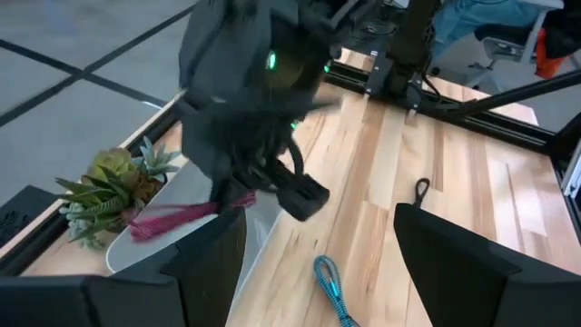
(1) What lateral offset separates the small green potted plant from the gripper's fingertips?
(1) left by 19.8 centimetres (2) right by 19.8 centimetres
Solution: (1) left by 19.8 centimetres
